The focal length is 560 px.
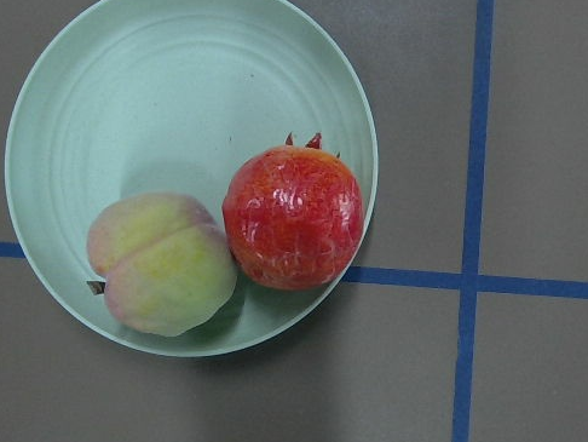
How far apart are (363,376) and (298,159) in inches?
5.87

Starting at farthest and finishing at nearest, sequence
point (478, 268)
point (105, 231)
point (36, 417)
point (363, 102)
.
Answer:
1. point (36, 417)
2. point (478, 268)
3. point (363, 102)
4. point (105, 231)

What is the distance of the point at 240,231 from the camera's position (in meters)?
0.287

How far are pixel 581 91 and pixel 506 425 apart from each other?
0.687ft

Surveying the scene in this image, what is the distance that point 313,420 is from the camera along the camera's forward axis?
13.94 inches

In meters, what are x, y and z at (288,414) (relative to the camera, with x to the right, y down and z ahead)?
(-0.003, 0.123, 0.356)

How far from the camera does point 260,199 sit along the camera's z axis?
282 millimetres

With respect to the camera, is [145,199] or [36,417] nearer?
[145,199]

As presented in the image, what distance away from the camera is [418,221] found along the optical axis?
13.72 inches

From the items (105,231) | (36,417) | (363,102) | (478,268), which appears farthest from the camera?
(36,417)

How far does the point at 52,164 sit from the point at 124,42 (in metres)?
0.090

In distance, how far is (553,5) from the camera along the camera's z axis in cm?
34.1

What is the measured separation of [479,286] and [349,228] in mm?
110

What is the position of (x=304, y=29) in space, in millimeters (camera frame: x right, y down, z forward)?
(6, -114, 333)

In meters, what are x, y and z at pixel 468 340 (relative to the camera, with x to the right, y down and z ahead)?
(0.108, 0.074, 0.344)

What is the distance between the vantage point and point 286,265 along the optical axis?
28.3 centimetres

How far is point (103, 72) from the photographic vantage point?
0.361 meters

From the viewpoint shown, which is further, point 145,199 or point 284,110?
point 284,110

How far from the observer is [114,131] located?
0.365 metres

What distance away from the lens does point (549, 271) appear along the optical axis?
0.338m

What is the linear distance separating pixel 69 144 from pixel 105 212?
84 millimetres

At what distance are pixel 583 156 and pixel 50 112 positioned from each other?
0.334 m

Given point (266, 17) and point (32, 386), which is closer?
point (266, 17)
